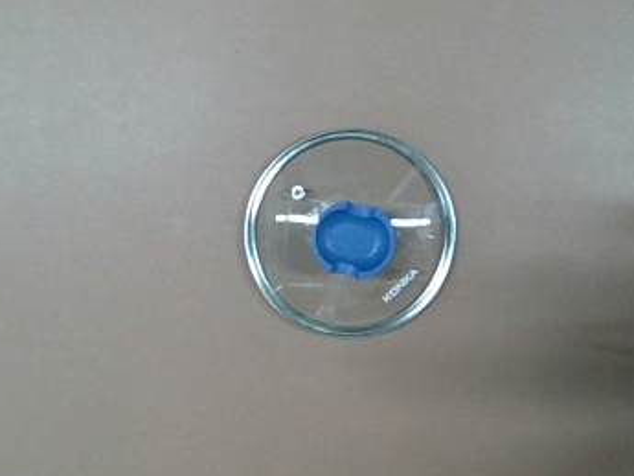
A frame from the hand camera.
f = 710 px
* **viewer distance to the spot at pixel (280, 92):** 23.2 inches
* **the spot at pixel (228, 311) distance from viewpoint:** 23.7 inches
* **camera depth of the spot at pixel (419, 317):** 23.7 inches
